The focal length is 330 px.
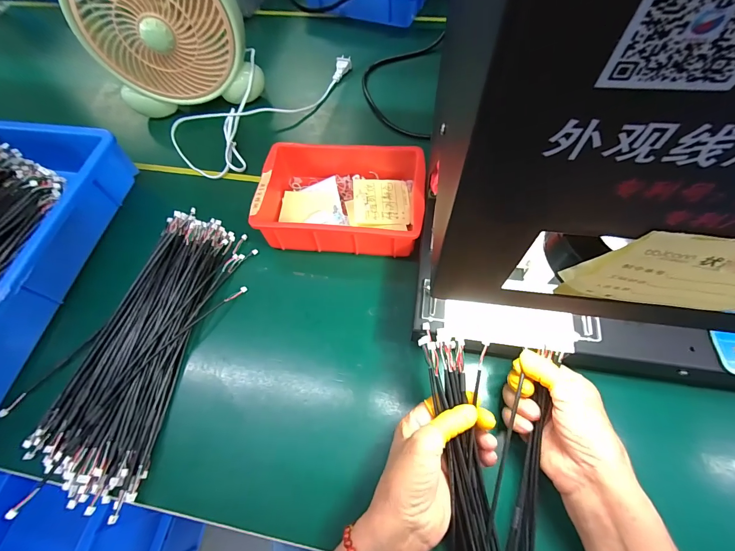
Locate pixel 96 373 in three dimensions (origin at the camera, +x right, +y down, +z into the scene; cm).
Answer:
(-29.3, 10.6, 36.0)

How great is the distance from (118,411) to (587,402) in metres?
0.43

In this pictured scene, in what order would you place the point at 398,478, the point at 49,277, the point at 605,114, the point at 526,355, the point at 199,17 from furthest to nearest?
the point at 199,17 → the point at 49,277 → the point at 526,355 → the point at 398,478 → the point at 605,114

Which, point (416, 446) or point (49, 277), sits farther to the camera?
point (49, 277)

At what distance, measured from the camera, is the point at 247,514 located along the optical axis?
0.30m

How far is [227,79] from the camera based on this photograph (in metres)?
0.52

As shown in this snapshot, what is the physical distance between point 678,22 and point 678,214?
0.184ft

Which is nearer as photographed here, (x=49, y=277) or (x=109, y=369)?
(x=109, y=369)

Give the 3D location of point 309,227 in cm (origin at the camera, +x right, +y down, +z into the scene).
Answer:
(-7.0, -5.8, 40.4)

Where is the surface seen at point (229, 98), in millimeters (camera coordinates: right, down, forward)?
(-228, -294, 551)

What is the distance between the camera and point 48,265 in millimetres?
390

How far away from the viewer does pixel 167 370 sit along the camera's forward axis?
36.6cm

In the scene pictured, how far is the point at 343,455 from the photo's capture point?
1.050 ft

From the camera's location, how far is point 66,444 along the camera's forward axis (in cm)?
32.7

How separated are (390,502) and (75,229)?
18.73 inches

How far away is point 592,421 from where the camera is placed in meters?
0.25

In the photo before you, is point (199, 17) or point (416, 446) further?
point (199, 17)

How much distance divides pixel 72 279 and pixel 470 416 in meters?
0.50

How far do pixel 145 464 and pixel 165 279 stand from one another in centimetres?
19.8

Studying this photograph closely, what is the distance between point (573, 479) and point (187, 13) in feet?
2.16

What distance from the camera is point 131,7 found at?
420 millimetres

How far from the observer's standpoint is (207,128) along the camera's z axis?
21.64 inches

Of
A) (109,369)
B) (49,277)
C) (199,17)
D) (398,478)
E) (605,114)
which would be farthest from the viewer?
(199,17)
